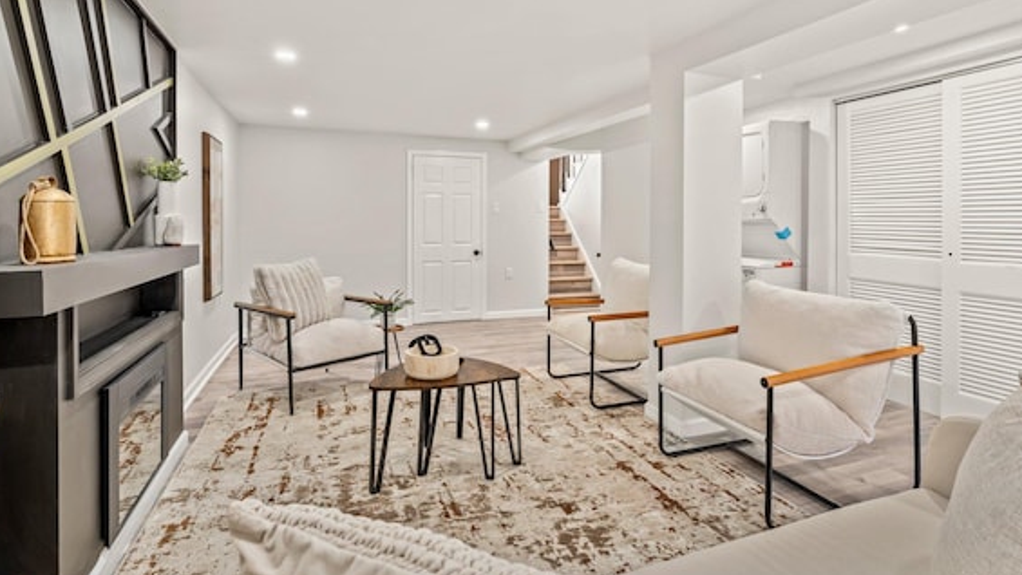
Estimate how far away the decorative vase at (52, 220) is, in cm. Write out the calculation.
Edges: (48, 176), (48, 263)
Actual span ≈ 24.6 cm
Span in pixels = 263 - 176 = 87 px
Focal length ≈ 560 px
Depth = focal length * actual span / span in pixels = 560 * 24.6 / 87 = 158.3 cm
